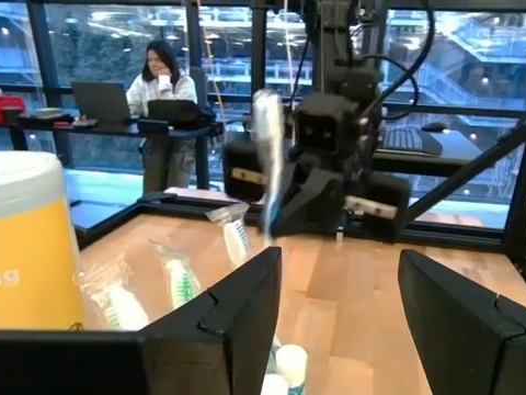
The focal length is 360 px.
Operator: The distance from the gripper fingertips to the toothbrush at 267,115 is what?
Robot: 16.4 centimeters
